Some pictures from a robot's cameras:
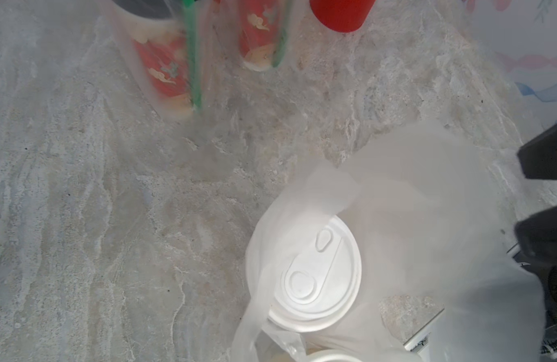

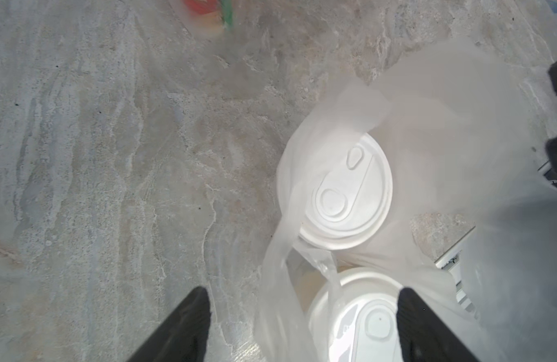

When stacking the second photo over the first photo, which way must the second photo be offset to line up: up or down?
down
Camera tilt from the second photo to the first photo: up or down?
up
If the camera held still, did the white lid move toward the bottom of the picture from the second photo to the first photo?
yes
